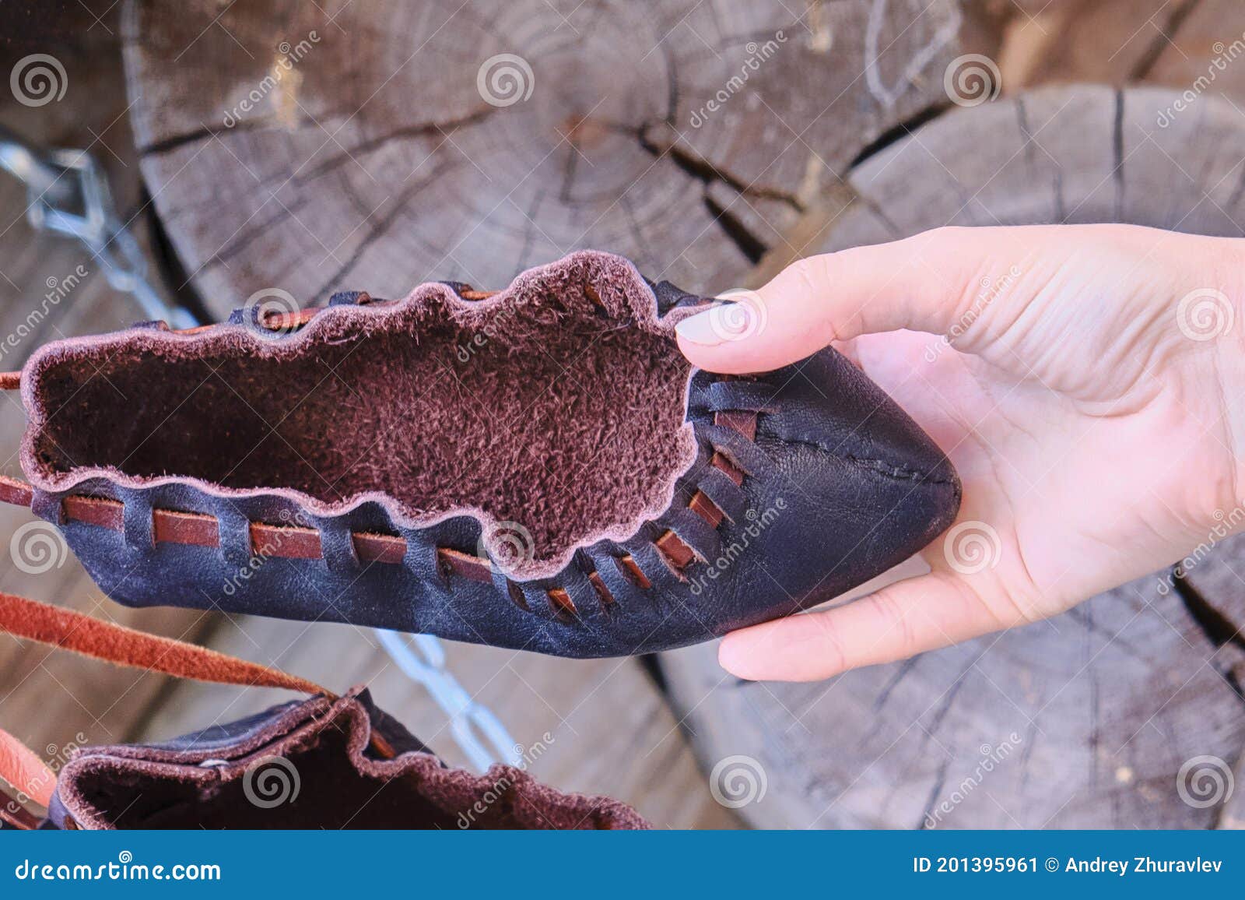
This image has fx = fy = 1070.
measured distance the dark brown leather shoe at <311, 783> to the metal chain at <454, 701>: 8 centimetres
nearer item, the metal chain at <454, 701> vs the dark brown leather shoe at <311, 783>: the dark brown leather shoe
